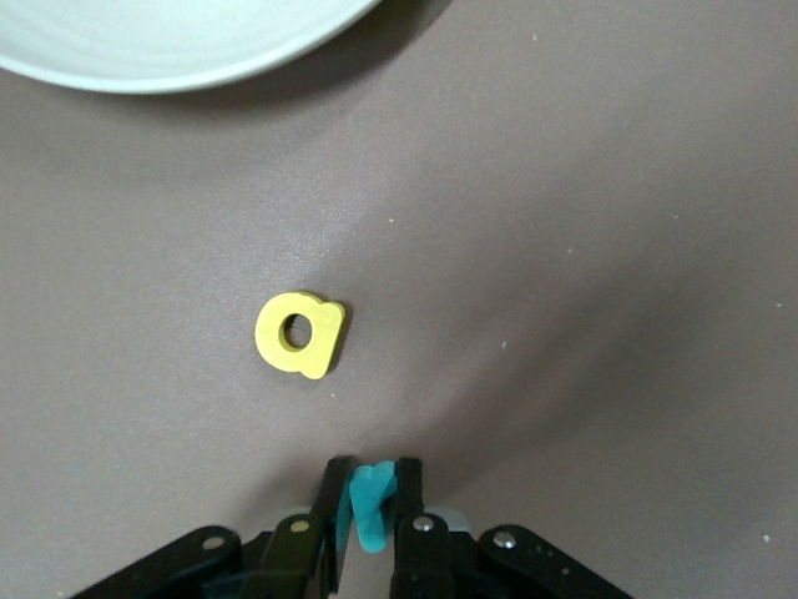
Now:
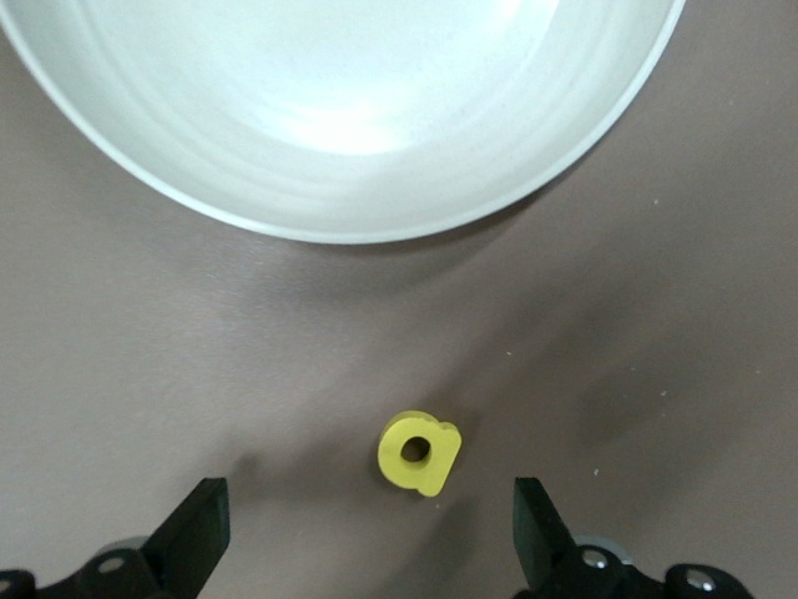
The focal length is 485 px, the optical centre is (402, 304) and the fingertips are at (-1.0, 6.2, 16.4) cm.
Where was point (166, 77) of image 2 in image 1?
out of view
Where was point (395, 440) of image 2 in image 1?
[272, 319]
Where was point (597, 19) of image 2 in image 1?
out of view
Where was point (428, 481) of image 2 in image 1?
[311, 361]
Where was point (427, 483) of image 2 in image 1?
[310, 364]
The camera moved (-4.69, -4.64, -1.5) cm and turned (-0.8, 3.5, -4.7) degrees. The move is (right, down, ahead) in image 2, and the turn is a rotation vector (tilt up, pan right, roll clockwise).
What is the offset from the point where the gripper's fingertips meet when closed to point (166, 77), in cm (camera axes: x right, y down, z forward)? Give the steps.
In image 1: out of view, so can't triangulate
Depth ≈ 14.8 cm
Right of the camera = (x - centre x) * depth / focal length = (166 - 402) * 14.8 / 485 = -7.2 cm
Down from the camera = (y - centre y) * depth / focal length = (77 - 304) * 14.8 / 485 = -6.9 cm
From the fingertips = (right, down, depth) - fingertips = (-7.2, -6.9, 14.8) - (-1.0, 6.2, 16.4) = (-6.2, -13.1, -1.6) cm
Would the fingertips close on that exact spot? no
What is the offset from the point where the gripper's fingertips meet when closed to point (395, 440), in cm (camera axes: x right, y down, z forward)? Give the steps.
In image 1: (272, 319)
Lens distortion: small
Corrected for the turn = (272, 319) rotated by (0.8, -3.5, 4.7) degrees = (239, 300)
Parallax in x = 239 - 395 = -156 px
Pixels from centre = 239 - 402 = -163 px
Depth = (focal length * move right - pixels from centre * move ahead) / parallax = (485 * (-4.69) - (-163) * (-1.5)) / (-156) = (-2274.65 - 244.5) / (-156) = -2519.15 / (-156) = 16.1 cm
Right of the camera = (x - centre x) * depth / focal length = (395 - 402) * 16.1 / 485 = -0.2 cm
Down from the camera = (y - centre y) * depth / focal length = (440 - 304) * 16.1 / 485 = 4.5 cm
From the fingertips = (right, down, depth) - fingertips = (-0.2, 4.5, 16.1) - (-1.0, 6.2, 16.4) = (0.8, -1.7, -0.3) cm
Would the fingertips close on that exact spot? maybe
